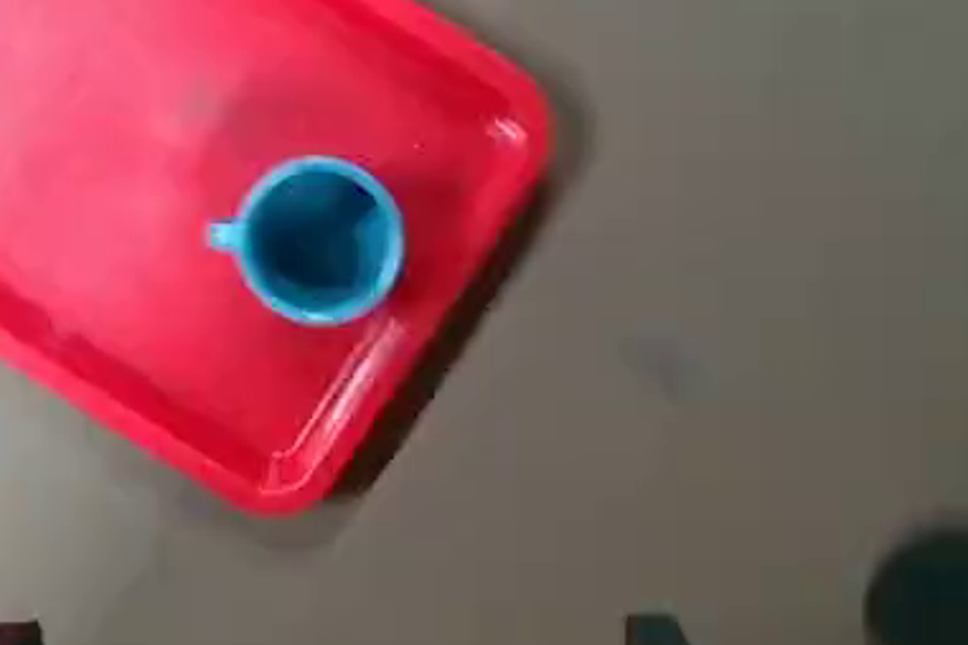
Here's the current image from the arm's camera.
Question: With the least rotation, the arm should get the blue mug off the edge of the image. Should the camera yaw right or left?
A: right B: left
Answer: A: right

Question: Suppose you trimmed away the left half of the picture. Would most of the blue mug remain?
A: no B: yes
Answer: A: no

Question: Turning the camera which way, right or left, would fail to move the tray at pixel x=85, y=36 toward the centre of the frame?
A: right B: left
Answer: A: right

